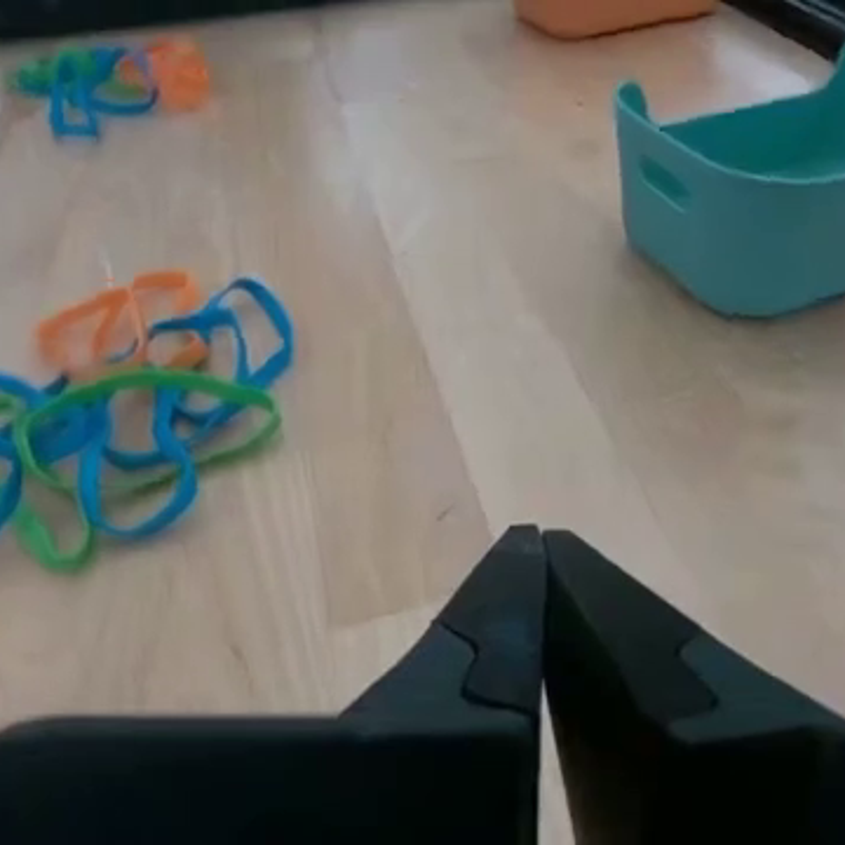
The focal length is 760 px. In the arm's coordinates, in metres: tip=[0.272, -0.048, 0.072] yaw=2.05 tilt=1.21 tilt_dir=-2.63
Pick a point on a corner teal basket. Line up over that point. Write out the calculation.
Corner teal basket: pixel (803, 195)
Where the gripper would land: (559, 790)
Gap right in the image ~ 0.086 m
Gap up in the image ~ 0.149 m
Image right, in the arm's axes = (cos(yaw), sin(yaw)) = (cos(2.05), sin(2.05)) = (-0.461, 0.887)
Image up, in the arm's axes = (-sin(yaw), cos(yaw)) = (-0.887, -0.461)
Move = gap right * image right + gap up * image up = 0.086 * (-0.461, 0.887) + 0.149 * (-0.887, -0.461) = (-0.172, 0.008) m
Goal = tip + move = (0.272, -0.048) + (-0.172, 0.008) = (0.100, -0.040) m
Distance to move = sqrt((-0.172)**2 + 0.008**2) = 0.172 m
Already lined up (within 0.02 m)? 0.172 >= 0.02, so no
